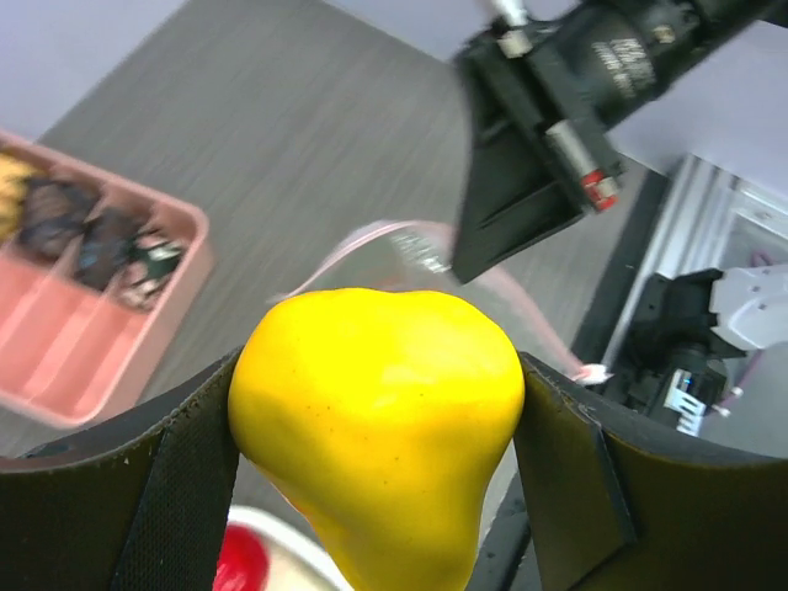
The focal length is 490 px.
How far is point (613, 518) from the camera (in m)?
0.064
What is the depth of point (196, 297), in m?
0.554
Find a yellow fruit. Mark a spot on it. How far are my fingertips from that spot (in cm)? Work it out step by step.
Where the fingertips would meet: at (384, 357), depth ~ 14.9 cm
Yellow fruit: at (376, 400), depth ~ 9.8 cm
Ahead = object depth - fingertip depth = 9.8 - 14.9 = -5.1 cm
Right of the fingertips ~ 0.0 cm
Down from the fingertips ~ 0.2 cm
Straight-line distance = sqrt(ahead**2 + right**2 + down**2) = sqrt((-5.1)**2 + 0.0**2 + 0.2**2) = 5.1 cm
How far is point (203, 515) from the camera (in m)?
0.086
